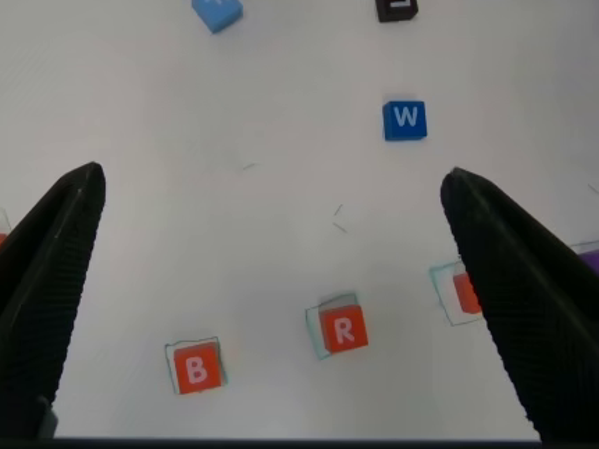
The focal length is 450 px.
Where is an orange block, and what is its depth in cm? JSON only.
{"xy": [198, 363], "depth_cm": 31.7}
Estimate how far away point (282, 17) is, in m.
0.372
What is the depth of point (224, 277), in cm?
34.1
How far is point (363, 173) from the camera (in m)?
0.363
